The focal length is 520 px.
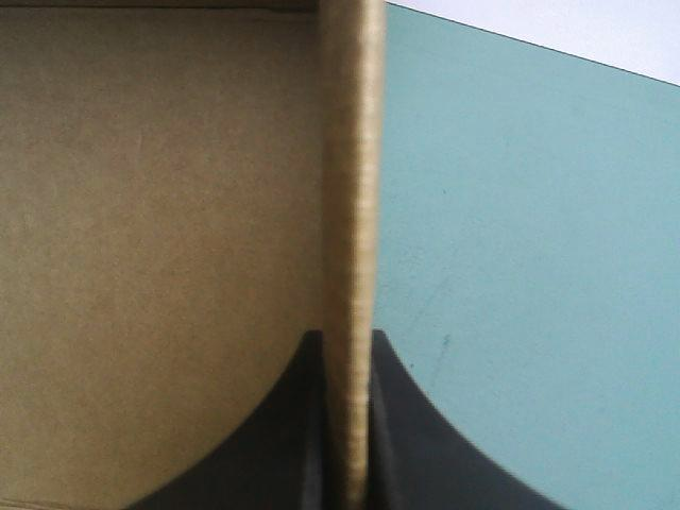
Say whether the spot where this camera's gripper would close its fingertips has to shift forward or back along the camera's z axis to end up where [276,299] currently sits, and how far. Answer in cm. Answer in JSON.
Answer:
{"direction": "forward", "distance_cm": 3.6}

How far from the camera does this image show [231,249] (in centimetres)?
15.7

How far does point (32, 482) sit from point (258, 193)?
0.127m

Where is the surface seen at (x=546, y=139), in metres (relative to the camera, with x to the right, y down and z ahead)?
(0.214, -0.093, 0.544)

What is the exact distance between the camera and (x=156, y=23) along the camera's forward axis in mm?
149

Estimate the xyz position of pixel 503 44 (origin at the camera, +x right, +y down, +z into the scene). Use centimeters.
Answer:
(18.3, -20.8, 59.0)

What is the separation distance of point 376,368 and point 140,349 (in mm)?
97

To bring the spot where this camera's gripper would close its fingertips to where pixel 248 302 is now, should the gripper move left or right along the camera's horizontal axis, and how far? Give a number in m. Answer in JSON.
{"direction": "left", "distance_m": 0.029}

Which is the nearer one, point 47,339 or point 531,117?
point 47,339

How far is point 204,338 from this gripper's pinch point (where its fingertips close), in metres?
0.059

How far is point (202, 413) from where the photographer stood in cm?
16.7

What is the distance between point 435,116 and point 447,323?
0.717 ft

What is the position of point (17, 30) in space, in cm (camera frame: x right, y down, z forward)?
(-9.5, -5.9, 15.6)

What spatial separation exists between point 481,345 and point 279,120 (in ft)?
1.189

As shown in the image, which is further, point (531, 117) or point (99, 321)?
point (531, 117)

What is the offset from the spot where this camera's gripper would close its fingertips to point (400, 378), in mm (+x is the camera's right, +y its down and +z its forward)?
(10, -5, -26)

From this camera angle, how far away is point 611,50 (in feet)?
1.935

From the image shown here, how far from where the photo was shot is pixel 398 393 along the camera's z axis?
0.298 feet

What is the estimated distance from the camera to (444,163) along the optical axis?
0.527 meters

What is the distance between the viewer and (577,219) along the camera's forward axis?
1.675ft

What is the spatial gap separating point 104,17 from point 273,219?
0.074m

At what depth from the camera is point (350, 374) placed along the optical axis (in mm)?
86

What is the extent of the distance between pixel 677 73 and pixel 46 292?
0.654m

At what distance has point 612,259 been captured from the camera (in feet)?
1.626

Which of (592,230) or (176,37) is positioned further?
(592,230)
